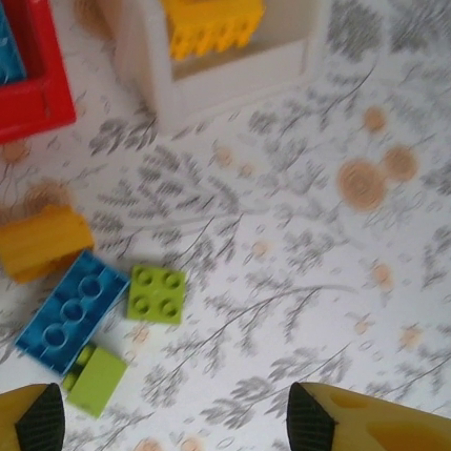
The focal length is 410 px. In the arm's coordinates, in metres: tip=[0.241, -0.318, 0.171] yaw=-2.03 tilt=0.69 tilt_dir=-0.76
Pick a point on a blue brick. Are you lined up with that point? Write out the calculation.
Blue brick: at (66, 321)
Where the gripper would land if lowered straight down: (118, 366)
Error right in the picture ≈ -0.026 m
Error up in the picture ≈ 0.024 m
Picture right, in the arm's axes = (cos(yaw), sin(yaw)) = (cos(-2.03), sin(-2.03)) = (-0.443, -0.896)
Picture up, in the arm's axes = (-sin(yaw), cos(yaw)) = (0.896, -0.443)
Move = error right * picture right + error up * picture up = -0.026 * (-0.443, -0.896) + 0.024 * (0.896, -0.443) = (0.033, 0.013) m
Goal = tip + move = (0.241, -0.318) + (0.033, 0.013) = (0.274, -0.305) m
Length of the move = sqrt(0.033^2 + 0.013^2) = 0.035 m
Lined up (within 0.02 m)? 0.035 >= 0.02, so no
